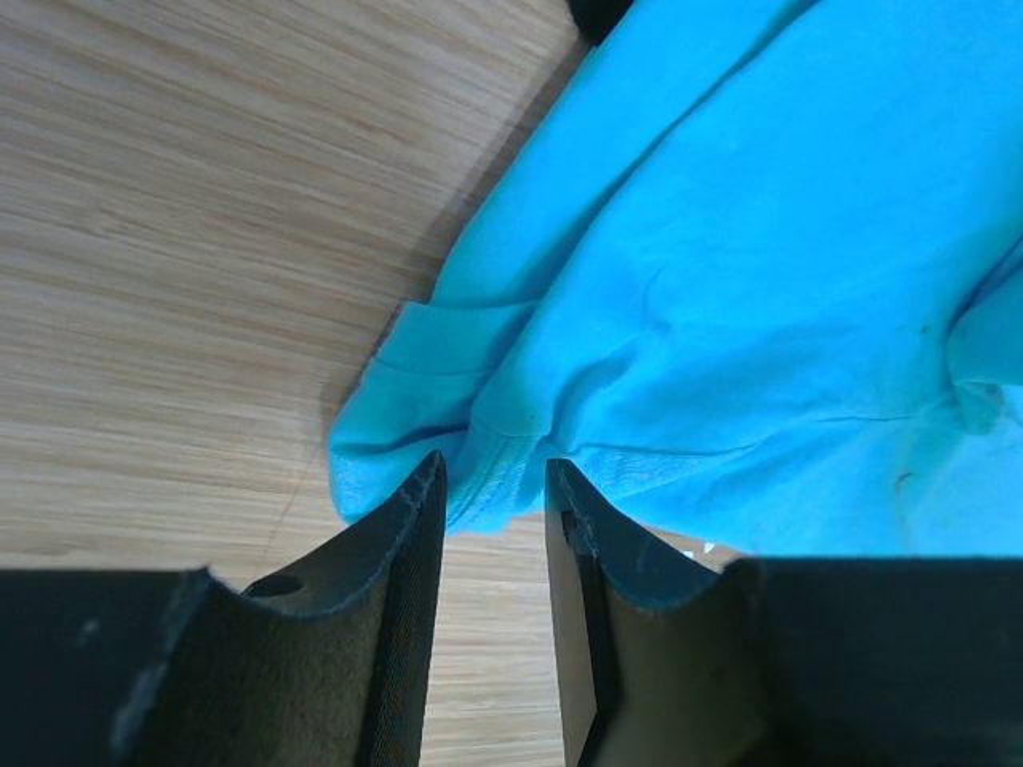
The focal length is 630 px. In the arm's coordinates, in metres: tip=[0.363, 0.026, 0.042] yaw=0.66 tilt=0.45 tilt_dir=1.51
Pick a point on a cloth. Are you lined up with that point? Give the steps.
Cloth: at (732, 291)
Going straight down, the gripper lands at: (484, 435)
Error right in the image ≈ 0.078 m
Error up in the image ≈ 0.024 m
Image right, in the arm's axes = (cos(yaw), sin(yaw)) = (cos(0.66), sin(0.66)) = (0.790, 0.613)
Image up, in the arm's axes = (-sin(yaw), cos(yaw)) = (-0.613, 0.790)
Move = error right × image right + error up × image up = 0.078 × (0.790, 0.613) + 0.024 × (-0.613, 0.790) = (0.047, 0.067) m
Target = tip + move = (0.363, 0.026) + (0.047, 0.067) = (0.410, 0.093) m
Length of the move = √(0.047² + 0.067²) = 0.082 m
Lined up (within 0.02 m)? 0.082 ≥ 0.02, so no
